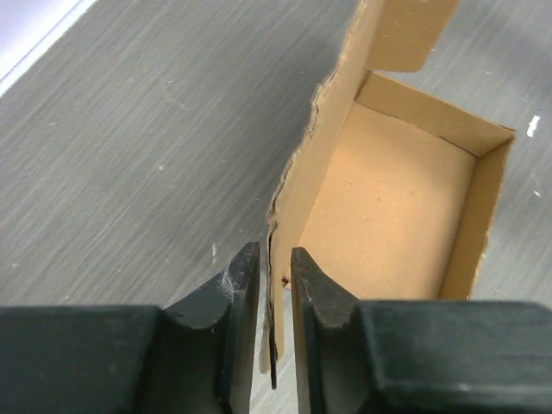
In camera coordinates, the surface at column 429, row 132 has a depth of 0.423 metres.
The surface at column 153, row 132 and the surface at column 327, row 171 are 0.219 metres apart.
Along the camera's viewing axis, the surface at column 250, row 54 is 0.436 metres out.
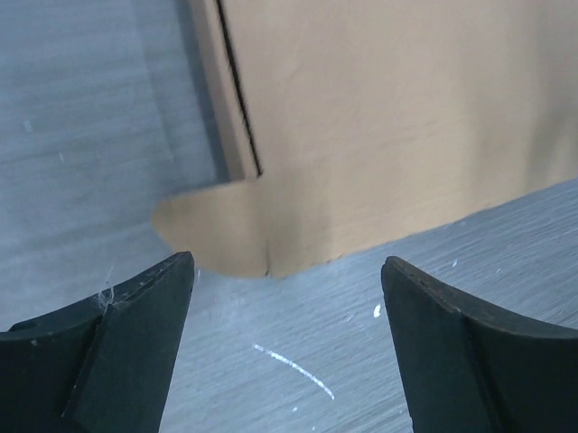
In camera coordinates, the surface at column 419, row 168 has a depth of 0.203 metres.
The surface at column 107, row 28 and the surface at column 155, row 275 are 0.161 metres apart.
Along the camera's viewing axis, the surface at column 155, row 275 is 0.115 metres out.
